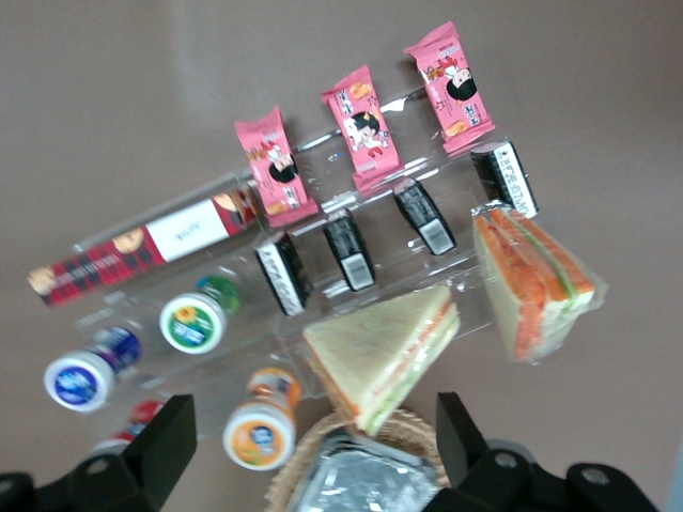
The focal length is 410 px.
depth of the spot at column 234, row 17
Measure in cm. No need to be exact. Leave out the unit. 48
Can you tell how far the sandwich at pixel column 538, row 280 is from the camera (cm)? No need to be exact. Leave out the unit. 29
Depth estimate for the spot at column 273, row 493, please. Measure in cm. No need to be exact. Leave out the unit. 55
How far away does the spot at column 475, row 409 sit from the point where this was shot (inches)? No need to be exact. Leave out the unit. 23
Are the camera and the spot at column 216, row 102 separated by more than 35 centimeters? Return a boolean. True
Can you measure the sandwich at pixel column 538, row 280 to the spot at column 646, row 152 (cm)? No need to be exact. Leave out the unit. 35
